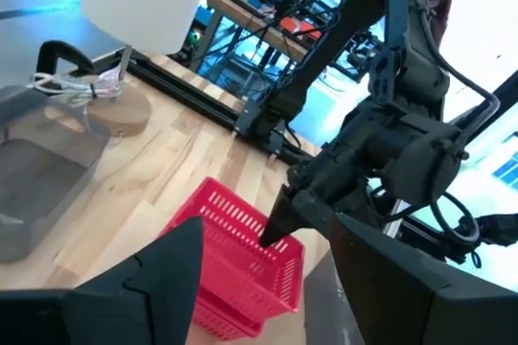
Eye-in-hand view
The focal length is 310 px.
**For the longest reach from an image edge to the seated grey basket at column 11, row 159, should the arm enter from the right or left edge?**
right

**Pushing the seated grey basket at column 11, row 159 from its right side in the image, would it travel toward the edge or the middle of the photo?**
the edge

